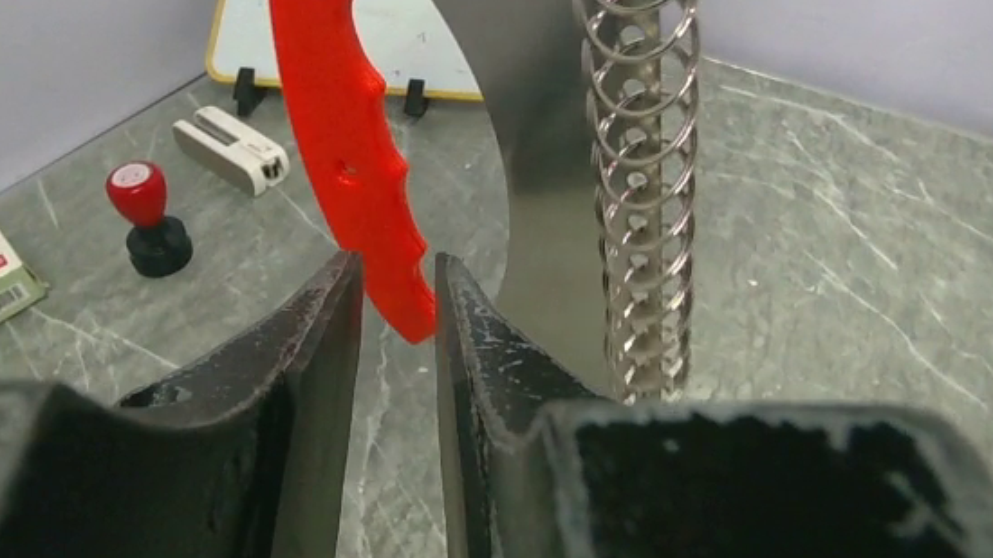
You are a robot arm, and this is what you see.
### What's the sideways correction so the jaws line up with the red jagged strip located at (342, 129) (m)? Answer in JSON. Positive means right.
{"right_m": -0.021}

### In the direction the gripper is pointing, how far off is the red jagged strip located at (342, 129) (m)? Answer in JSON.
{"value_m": 0.034}

